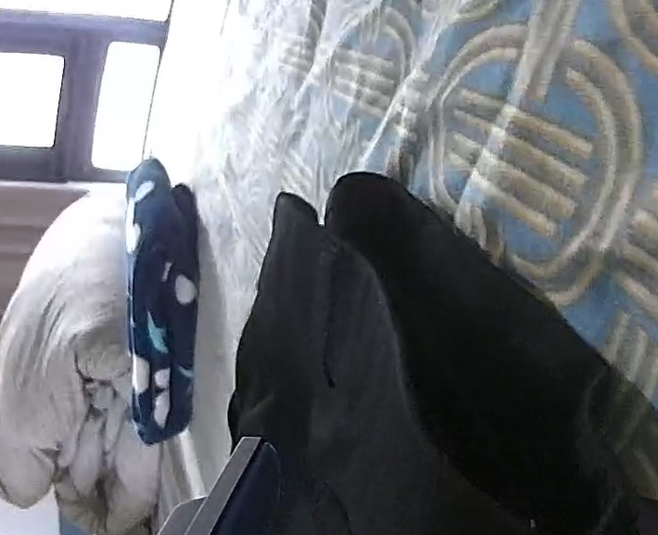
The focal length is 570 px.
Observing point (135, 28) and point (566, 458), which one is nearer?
point (566, 458)

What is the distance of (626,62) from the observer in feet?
0.344

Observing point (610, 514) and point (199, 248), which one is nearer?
point (610, 514)

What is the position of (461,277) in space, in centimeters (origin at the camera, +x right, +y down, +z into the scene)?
(3.5, 0.3, 14.8)

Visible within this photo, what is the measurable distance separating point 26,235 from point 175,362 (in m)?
1.967

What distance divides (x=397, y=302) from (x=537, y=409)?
0.052 m

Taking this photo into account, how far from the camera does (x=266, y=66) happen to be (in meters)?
0.378

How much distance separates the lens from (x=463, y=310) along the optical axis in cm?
14.4

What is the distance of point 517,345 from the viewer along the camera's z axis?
12.8 centimetres

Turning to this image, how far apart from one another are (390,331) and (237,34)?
41.9cm

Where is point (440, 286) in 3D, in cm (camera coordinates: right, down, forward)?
(3.0, 0.5, 15.3)

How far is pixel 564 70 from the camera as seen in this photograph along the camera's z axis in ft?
0.403

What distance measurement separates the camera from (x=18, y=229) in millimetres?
2181

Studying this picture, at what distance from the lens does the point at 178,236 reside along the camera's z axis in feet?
1.885

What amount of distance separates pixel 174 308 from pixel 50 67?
2.063 m

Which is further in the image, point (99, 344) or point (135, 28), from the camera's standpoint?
point (135, 28)

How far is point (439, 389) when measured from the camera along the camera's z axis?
143mm

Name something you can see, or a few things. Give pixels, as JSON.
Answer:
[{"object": "pants", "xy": [421, 437]}]
